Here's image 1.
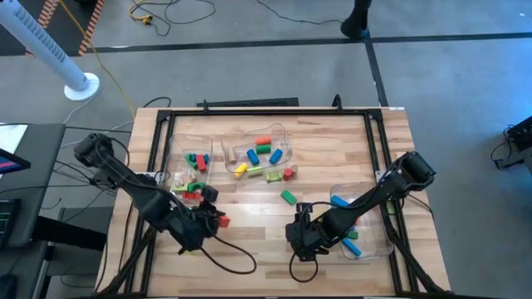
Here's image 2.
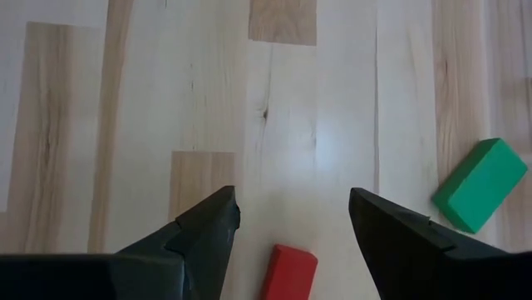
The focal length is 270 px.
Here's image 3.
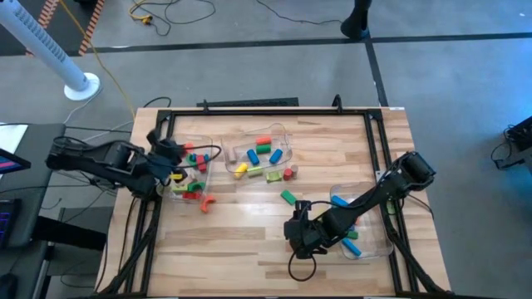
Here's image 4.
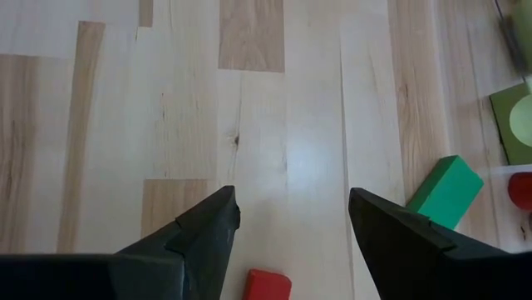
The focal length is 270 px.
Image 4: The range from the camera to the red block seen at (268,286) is 15.2cm.
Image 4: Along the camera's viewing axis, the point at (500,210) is 20.7cm out.
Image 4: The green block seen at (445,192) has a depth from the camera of 18.4cm.
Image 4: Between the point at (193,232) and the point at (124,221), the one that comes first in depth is the point at (193,232).
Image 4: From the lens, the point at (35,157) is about 15.2cm away.
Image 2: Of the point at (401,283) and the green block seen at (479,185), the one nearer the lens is the point at (401,283).
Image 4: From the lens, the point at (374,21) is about 21.1cm away.
